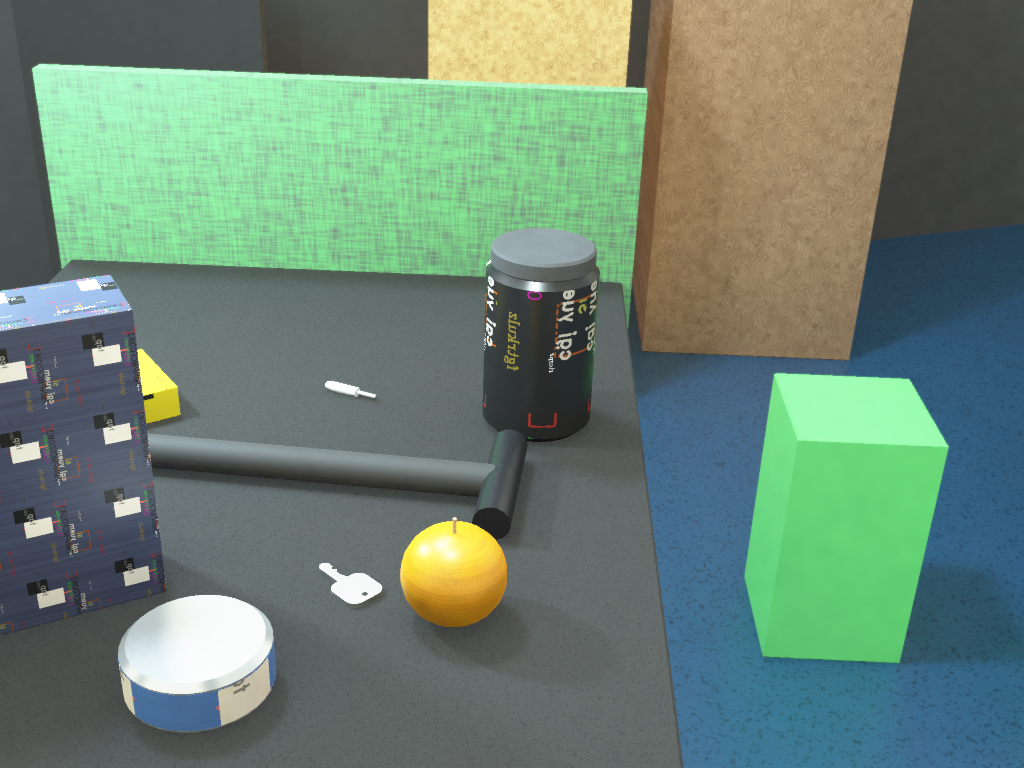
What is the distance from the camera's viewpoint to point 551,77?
2505mm

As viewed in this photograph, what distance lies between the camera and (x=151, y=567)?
2.473ft

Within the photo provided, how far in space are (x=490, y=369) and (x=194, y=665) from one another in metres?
0.37

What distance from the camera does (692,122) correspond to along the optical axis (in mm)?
2903

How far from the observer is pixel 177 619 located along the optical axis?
68.8 centimetres

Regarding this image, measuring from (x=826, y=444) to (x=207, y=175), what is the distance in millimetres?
1097

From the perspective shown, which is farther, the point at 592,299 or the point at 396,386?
the point at 396,386

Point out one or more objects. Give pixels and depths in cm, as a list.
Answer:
- key (352,587): 77.2 cm
- plug (348,390): 100.9 cm

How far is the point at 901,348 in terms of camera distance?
10.697ft

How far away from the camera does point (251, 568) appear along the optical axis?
79.3cm

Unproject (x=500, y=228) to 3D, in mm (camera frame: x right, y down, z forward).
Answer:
(-12, -160, 1235)

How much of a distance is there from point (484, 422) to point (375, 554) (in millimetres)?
200

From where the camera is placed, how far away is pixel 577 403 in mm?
945

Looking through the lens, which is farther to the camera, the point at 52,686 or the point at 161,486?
the point at 161,486

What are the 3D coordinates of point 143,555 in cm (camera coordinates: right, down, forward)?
(-22.9, 10.7, 74.8)

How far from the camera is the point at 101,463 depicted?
2.322ft

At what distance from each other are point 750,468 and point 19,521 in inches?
84.08

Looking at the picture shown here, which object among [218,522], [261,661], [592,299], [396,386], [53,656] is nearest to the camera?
[261,661]
